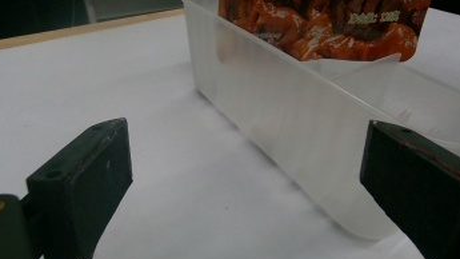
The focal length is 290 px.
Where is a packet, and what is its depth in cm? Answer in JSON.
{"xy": [334, 7], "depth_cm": 21.6}
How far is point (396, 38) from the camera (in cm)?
23.6
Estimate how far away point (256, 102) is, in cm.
20.8
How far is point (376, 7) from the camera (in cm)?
22.3
